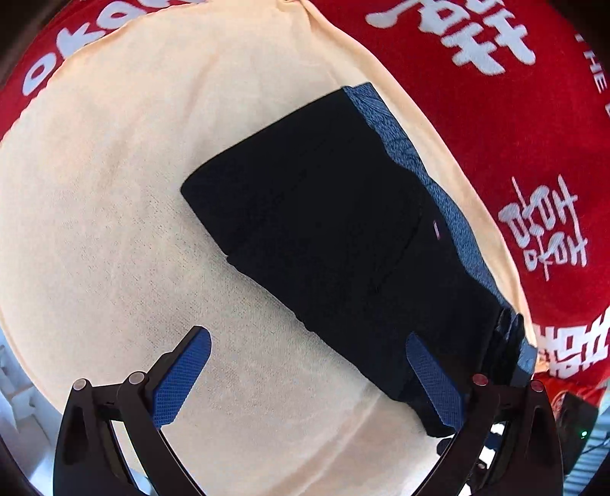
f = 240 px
Estimate depth: the spot at pixel <365, 91>.
Options: 0.251m | 0.167m
0.167m

need distance the spot at pixel <264, 447> to the spot at pixel <258, 295>
Options: 0.129m | 0.278m
0.129m

depth of the spot at pixel <183, 74>
Options: 0.028m | 0.130m | 0.280m | 0.060m
0.130m

Can you tell how far the spot at pixel <466, 260> is from the camera?
Options: 0.308m | 0.220m
0.220m

How far is the spot at pixel <348, 299> from me, looking through this camera?
Options: 0.083m | 0.159m | 0.304m
0.159m

Is the spot at pixel <264, 447> farther from the camera than the spot at pixel <113, 217>, or is it the other way around?
Options: the spot at pixel <264, 447> | the spot at pixel <113, 217>
the spot at pixel <264, 447>

What's the z-distance of the spot at pixel <258, 295> from the camera?
Options: 0.283m | 0.083m | 0.153m
0.153m

